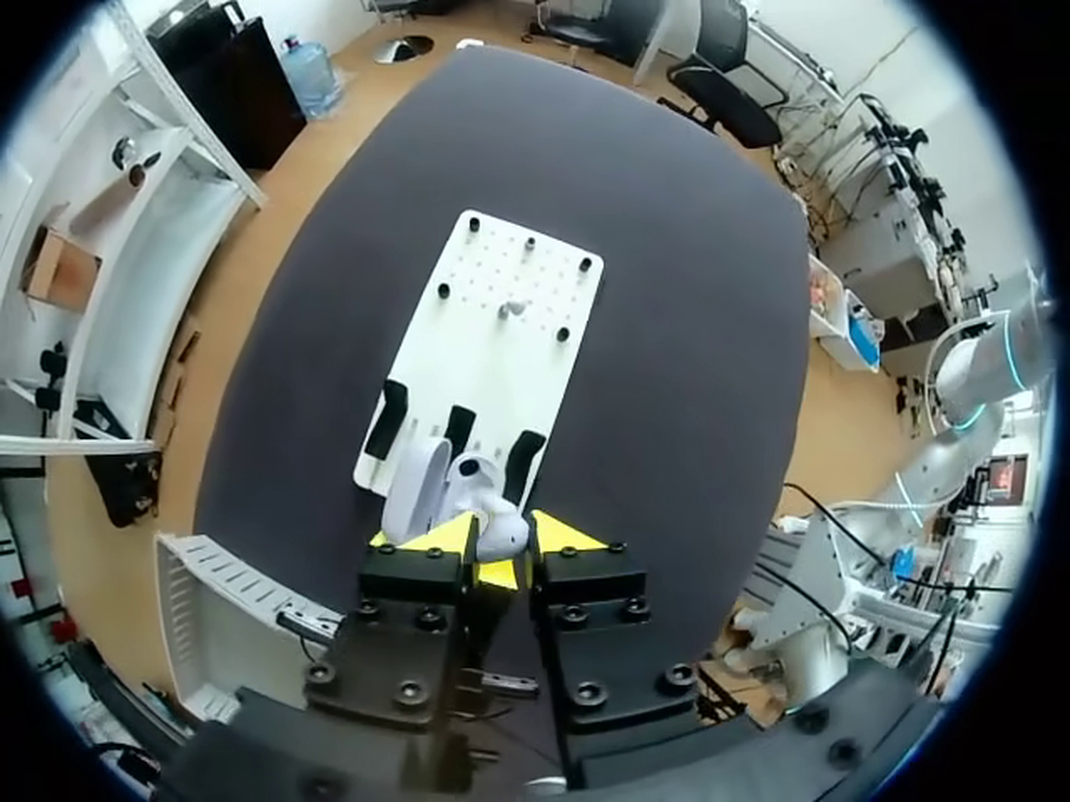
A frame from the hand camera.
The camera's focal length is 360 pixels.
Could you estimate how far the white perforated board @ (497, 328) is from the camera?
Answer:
33.3 cm
